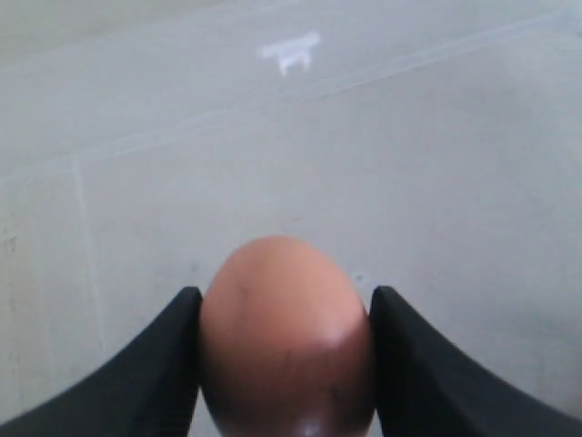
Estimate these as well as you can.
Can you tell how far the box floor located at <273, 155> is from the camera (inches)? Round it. about 9 in
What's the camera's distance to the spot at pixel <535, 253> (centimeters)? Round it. about 21 cm
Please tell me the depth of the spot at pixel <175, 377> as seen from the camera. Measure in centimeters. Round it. about 9 cm
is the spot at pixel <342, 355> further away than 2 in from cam yes
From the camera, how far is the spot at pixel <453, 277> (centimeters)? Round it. about 21 cm
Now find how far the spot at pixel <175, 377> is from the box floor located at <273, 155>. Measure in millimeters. about 152 mm
